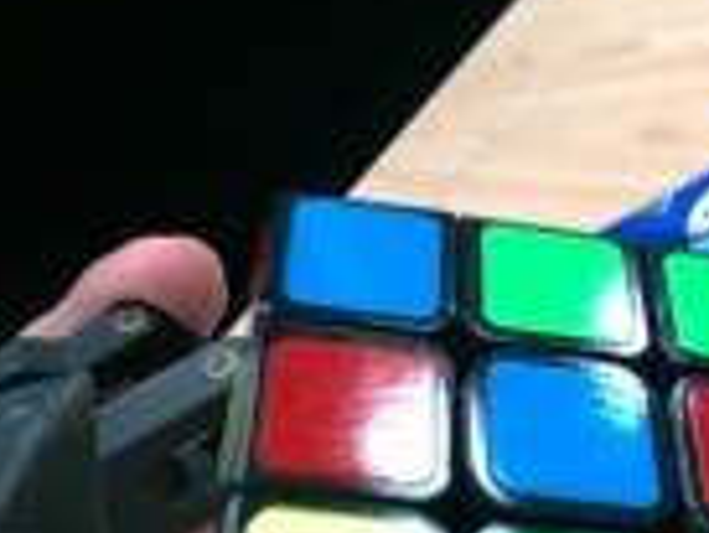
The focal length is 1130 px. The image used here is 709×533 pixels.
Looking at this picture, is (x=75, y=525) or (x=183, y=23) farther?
(x=183, y=23)

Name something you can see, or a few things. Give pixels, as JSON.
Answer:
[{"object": "cube", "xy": [540, 509]}]

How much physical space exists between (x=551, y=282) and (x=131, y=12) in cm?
99.9

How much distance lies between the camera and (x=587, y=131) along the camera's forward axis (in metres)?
0.43

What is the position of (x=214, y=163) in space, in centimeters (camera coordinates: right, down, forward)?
(-13.4, -9.7, 110.5)

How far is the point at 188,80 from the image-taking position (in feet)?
3.58

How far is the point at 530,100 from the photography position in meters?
0.48

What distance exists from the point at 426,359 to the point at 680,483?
2.7cm

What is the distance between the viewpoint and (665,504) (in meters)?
0.10

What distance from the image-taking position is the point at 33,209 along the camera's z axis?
102.5cm

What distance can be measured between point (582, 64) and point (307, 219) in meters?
0.38

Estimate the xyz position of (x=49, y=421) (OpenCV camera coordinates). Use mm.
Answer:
(-22, 11, 82)

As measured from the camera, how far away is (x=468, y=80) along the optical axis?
53.7 centimetres

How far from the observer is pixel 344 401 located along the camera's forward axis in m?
0.11

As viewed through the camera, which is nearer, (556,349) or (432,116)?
(556,349)

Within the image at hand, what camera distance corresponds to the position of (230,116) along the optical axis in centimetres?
111.3

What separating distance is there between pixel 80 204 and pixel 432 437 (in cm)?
97.8

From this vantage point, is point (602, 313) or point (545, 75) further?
point (545, 75)
